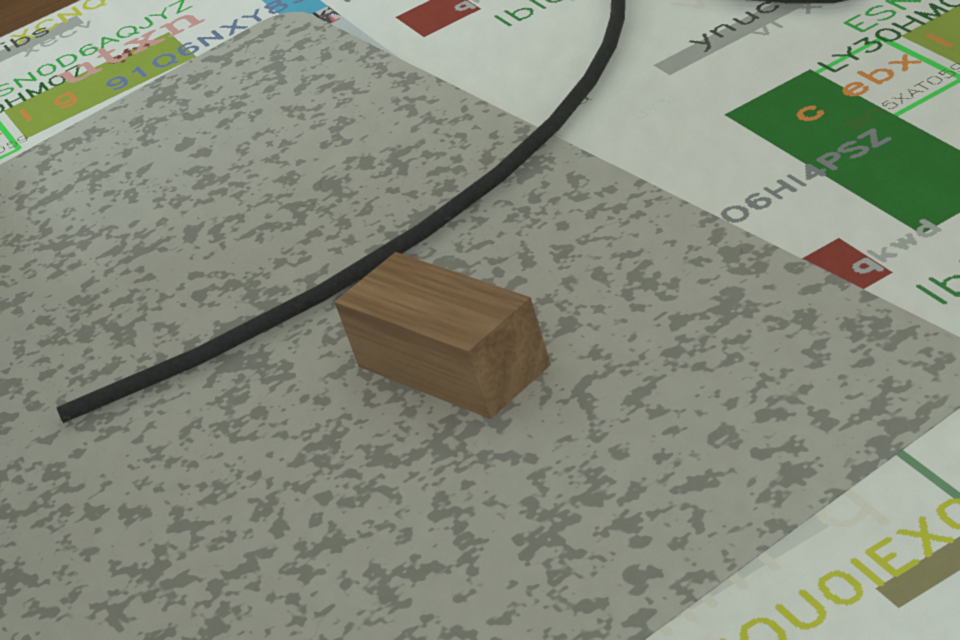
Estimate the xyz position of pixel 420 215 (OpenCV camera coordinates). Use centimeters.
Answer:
(-1.8, -3.2, 62.2)

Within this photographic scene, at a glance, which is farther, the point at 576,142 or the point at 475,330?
the point at 576,142

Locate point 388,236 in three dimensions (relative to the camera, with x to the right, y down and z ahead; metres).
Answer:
(-0.028, -0.026, 0.617)

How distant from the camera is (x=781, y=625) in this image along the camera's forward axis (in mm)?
446

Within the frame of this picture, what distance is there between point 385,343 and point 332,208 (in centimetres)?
10.4

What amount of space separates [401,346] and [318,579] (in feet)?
0.244

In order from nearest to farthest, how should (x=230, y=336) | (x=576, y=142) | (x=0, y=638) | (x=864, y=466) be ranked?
(x=864, y=466) < (x=0, y=638) < (x=230, y=336) < (x=576, y=142)

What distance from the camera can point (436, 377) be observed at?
0.539 meters

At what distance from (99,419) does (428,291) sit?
0.353ft

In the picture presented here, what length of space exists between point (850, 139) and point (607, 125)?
8.2cm

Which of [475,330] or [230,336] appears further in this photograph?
[230,336]

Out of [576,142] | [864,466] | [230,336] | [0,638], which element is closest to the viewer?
[864,466]

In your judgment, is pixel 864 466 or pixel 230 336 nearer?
pixel 864 466

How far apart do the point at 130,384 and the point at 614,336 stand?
0.143 meters

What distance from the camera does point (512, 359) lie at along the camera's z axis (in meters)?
0.532

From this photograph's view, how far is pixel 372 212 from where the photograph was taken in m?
0.631

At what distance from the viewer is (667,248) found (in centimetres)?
57.3

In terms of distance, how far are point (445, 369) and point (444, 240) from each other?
0.084m

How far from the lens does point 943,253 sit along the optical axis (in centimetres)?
53.9

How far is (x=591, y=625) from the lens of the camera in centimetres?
46.1

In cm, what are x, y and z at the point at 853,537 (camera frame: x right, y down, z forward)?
(8.6, 5.0, 46.2)

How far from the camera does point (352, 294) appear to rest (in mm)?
554

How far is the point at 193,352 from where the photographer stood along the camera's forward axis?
585mm
